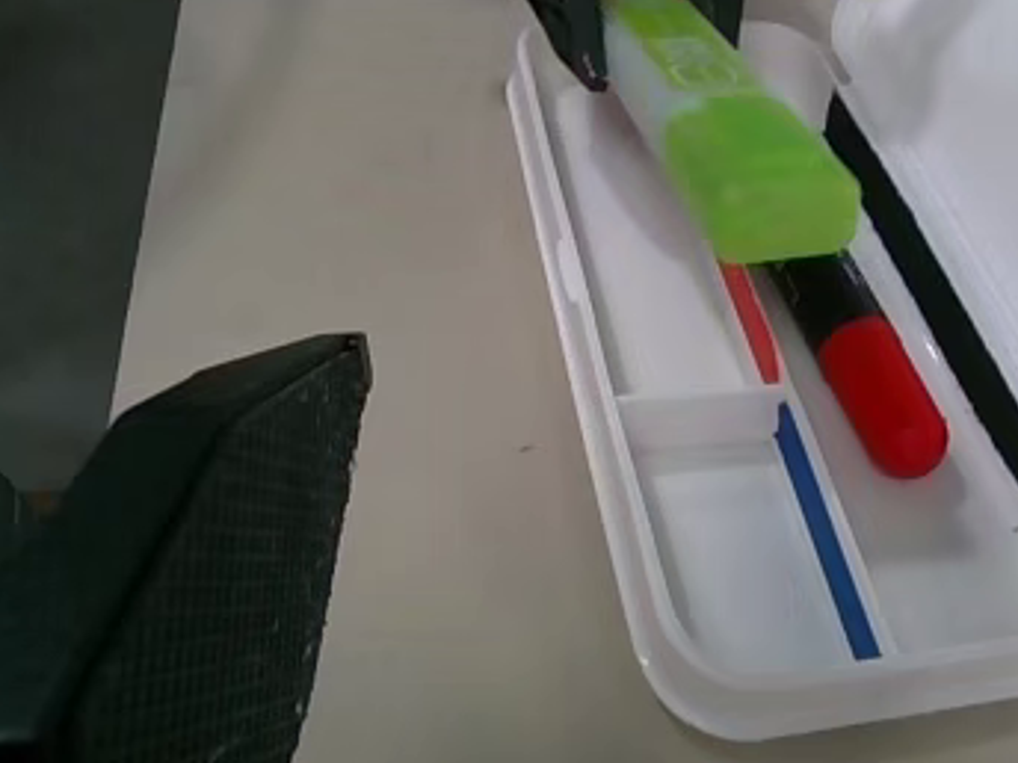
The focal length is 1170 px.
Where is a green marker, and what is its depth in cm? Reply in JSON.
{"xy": [759, 181], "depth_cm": 21.0}
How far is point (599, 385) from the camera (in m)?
0.221
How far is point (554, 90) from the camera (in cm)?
31.1
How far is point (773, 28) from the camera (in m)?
0.327
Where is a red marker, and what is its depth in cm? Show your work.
Location: (883, 397)
Opposite edges: (829, 380), (899, 341)
Apparent span = sqrt((899 - 829)**2 + (380 - 341)**2) = 80 px
Real span ~ 1.6 cm
Depth = focal length * real span / apparent span = 1170 * 1.6 / 80 = 23.4 cm
